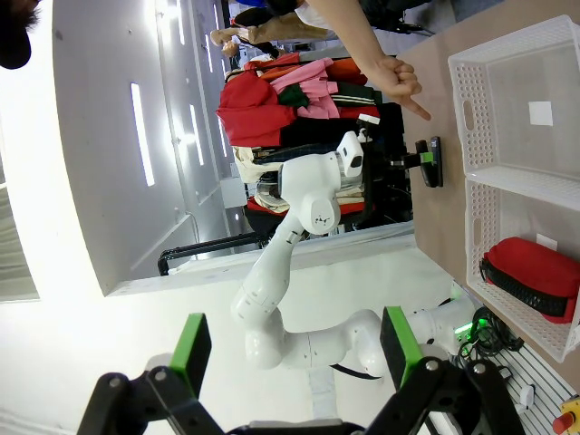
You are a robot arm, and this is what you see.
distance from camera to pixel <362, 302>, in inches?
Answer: 82.1 inches
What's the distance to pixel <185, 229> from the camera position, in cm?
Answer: 353.9 centimeters
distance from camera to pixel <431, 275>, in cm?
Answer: 207.1 centimeters
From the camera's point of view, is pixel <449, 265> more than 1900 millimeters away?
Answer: no
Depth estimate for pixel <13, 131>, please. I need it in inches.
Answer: 62.2 inches
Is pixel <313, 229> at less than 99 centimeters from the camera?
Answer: yes
